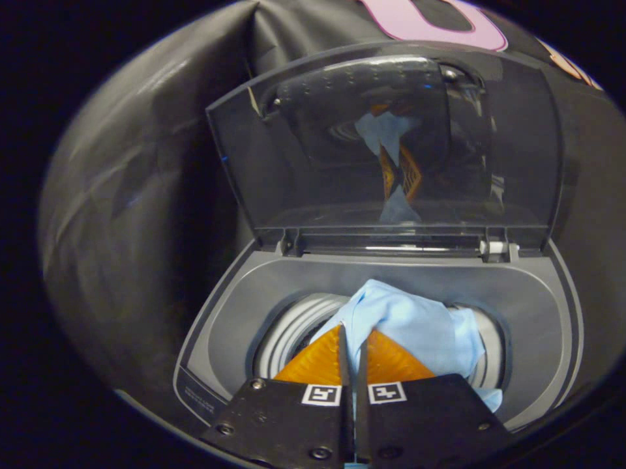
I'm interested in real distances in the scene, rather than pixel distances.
1. Please determine how far apart pixel x=501, y=236 and pixel x=479, y=227 are.
1.0 in.
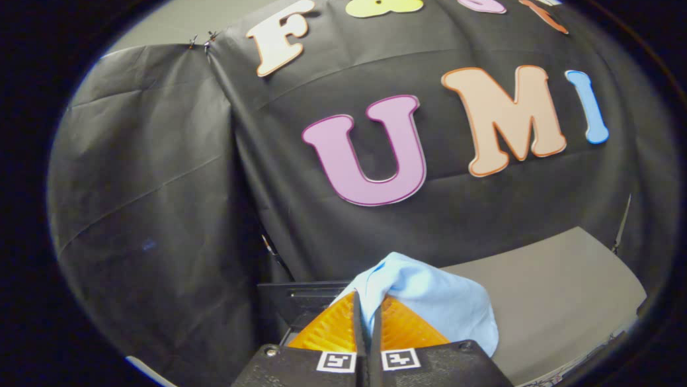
2. Please determine how far apart pixel x=518, y=79 and pixel x=228, y=257 are.
38.2 in.
